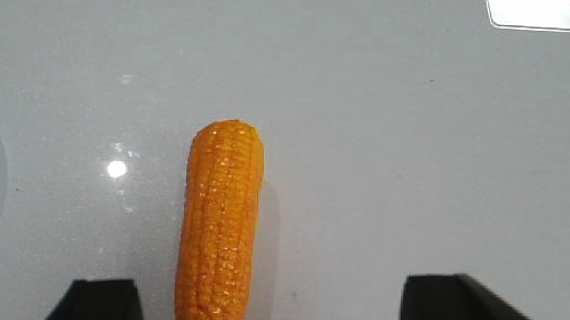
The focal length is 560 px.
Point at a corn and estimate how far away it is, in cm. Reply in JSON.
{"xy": [227, 150], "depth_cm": 31.5}
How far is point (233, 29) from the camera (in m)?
0.423
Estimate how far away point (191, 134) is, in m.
0.375
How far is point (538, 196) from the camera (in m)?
0.355
